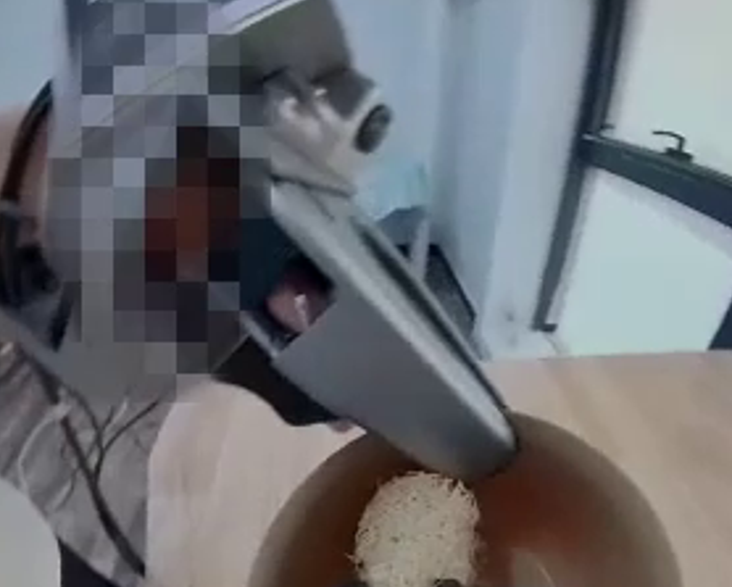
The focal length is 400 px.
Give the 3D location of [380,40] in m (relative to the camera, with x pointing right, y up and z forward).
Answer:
(0.051, 1.334, 2.002)

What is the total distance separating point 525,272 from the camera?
155.4 centimetres

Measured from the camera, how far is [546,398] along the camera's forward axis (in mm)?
363

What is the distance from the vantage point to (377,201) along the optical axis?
167.4cm

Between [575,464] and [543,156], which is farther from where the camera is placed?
[543,156]

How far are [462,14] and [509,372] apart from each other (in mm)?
1930

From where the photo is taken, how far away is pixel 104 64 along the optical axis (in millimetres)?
97

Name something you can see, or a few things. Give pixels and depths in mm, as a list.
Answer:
- bowl (585, 501): 104 mm

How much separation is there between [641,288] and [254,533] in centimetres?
122.5

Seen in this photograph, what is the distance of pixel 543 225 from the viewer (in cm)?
146.3

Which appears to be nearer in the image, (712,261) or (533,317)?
(712,261)

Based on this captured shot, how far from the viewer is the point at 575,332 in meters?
1.46

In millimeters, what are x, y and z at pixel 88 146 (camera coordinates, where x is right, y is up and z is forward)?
(-76, 43, 101)

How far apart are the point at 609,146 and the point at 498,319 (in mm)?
815

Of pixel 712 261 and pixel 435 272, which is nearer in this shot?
pixel 712 261

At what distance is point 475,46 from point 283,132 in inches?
76.85

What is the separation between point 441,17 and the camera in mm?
1653

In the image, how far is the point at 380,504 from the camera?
0.11m
